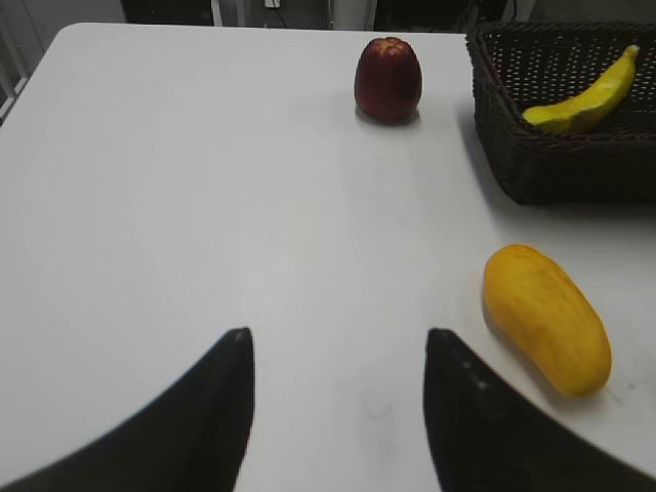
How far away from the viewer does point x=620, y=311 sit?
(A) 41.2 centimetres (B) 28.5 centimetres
(A)
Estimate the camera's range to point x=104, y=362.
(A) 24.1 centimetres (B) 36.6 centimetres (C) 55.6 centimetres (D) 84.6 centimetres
(B)
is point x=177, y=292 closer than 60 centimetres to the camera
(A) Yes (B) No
(A)
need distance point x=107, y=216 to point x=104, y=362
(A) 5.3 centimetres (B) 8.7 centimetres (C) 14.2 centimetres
(C)
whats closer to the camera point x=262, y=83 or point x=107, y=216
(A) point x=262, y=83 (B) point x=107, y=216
(B)
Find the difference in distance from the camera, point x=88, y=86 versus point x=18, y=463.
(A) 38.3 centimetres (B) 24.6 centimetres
(B)
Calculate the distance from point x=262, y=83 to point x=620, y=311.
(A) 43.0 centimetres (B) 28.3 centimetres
(A)
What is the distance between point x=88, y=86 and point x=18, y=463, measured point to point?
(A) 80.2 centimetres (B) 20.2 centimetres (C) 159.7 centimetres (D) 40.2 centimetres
(D)
